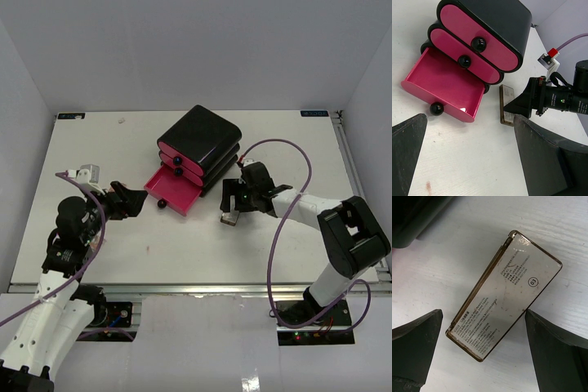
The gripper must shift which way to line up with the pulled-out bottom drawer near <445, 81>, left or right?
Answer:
Left
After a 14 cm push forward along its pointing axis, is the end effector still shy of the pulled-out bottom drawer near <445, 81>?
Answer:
Yes
